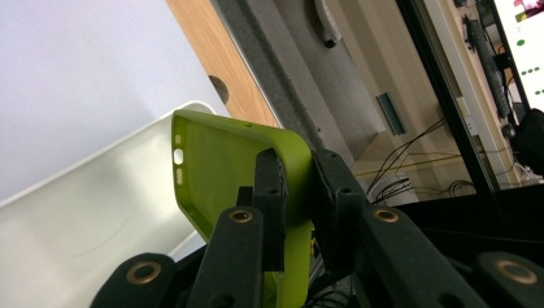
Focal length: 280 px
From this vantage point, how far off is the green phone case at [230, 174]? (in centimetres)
17.7 cm.
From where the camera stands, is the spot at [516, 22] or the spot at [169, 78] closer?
The spot at [169, 78].
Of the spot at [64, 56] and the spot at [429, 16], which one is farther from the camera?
The spot at [429, 16].
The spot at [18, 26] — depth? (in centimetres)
26.3 cm.
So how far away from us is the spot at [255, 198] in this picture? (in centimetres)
7.6 cm.
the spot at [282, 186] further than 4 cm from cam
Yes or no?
Yes.
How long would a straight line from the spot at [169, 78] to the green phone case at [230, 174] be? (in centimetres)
23.1 cm.
